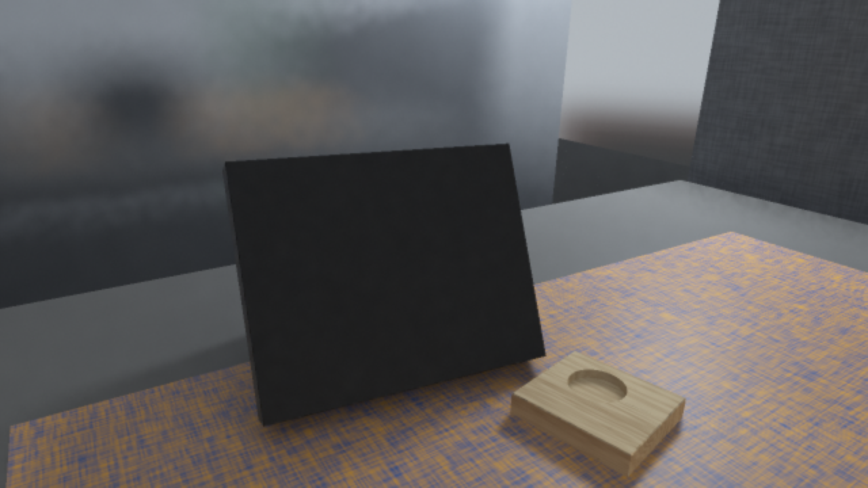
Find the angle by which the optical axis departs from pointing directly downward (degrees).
70 deg.
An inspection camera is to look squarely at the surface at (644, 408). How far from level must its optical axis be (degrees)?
90 deg.
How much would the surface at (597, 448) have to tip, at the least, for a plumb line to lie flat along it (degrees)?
1 deg.
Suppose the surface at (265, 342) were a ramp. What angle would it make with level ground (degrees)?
64 deg.
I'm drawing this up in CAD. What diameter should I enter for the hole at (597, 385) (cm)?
3 centimeters.
